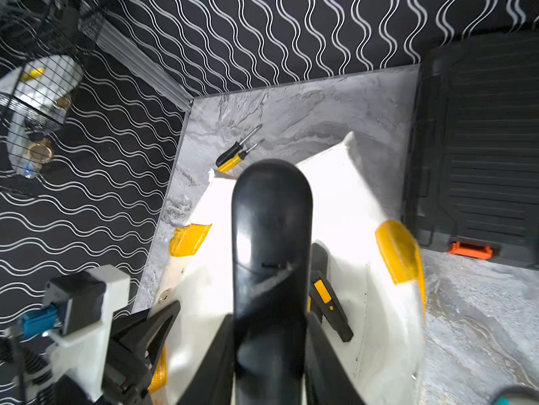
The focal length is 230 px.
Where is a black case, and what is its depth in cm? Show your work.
Position in the image: (505, 184)
Edge pixels: (503, 33), (503, 263)
Apparent size = 263 - 33 = 230 px
Physical size ~ 28.4 cm
Distance from the camera = focal length * physical size / apparent size = 230 * 28.4 / 230 = 28.4 cm
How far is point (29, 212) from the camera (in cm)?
46.4
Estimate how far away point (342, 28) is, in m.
0.421
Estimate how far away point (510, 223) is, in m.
0.252
